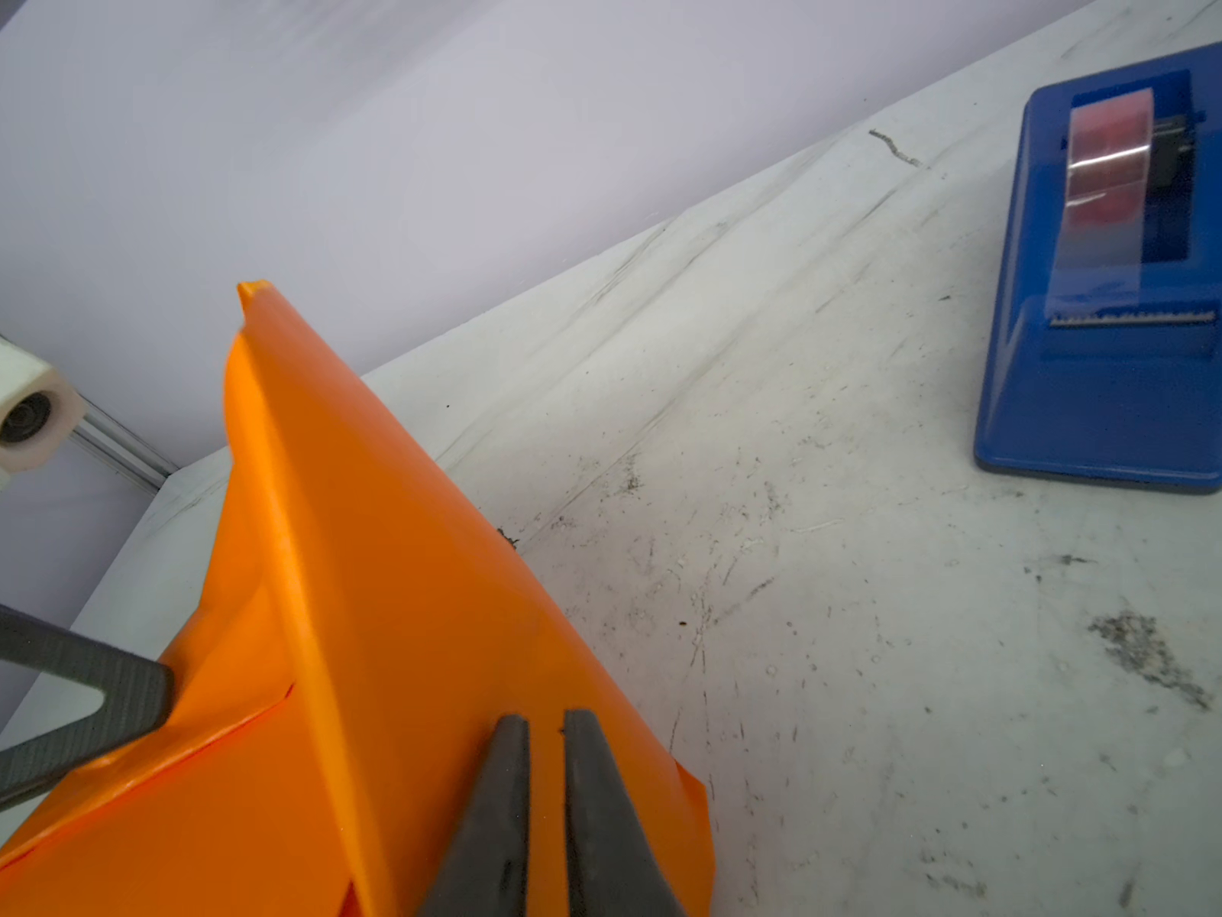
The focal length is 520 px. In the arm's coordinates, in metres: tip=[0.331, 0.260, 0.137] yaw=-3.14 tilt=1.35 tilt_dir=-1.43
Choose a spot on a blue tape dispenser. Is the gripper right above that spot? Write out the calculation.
Blue tape dispenser: pixel (1115, 319)
Spot straight below the gripper: (534, 738)
Error right in the image: about 0.157 m
Error up in the image: about 0.093 m
Image right, in the arm's axes = (cos(yaw), sin(yaw)) = (cos(-3.14), sin(-3.14)) = (-1.000, -0.002)
Image up, in the arm's axes = (-sin(yaw), cos(yaw)) = (0.002, -1.000)
Move = error right * image right + error up * image up = 0.157 * (-1.000, -0.002) + 0.093 * (0.002, -1.000) = (-0.157, -0.093) m
Target = tip + move = (0.331, 0.260) + (-0.157, -0.093) = (0.174, 0.167) m
Distance to move = sqrt((-0.157)^2 + (-0.093)^2) = 0.182 m
Lined up (within 0.02 m)? 0.182 >= 0.02, so no
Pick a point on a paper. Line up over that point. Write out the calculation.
Paper: pixel (408, 636)
Spot straight below the gripper: (534, 738)
Error right in the image: about -0.004 m
Error up in the image: about 0.005 m
Image right, in the arm's axes = (cos(yaw), sin(yaw)) = (cos(-3.14), sin(-3.14)) = (-1.000, -0.002)
Image up, in the arm's axes = (-sin(yaw), cos(yaw)) = (0.002, -1.000)
Move = error right * image right + error up * image up = -0.004 * (-1.000, -0.002) + 0.005 * (0.002, -1.000) = (0.004, -0.005) m
Target = tip + move = (0.331, 0.260) + (0.004, -0.005) = (0.335, 0.255) m
Distance to move = sqrt(0.004^2 + (-0.005)^2) = 0.006 m
Already lined up (within 0.02 m)? 0.006 < 0.02, so yes
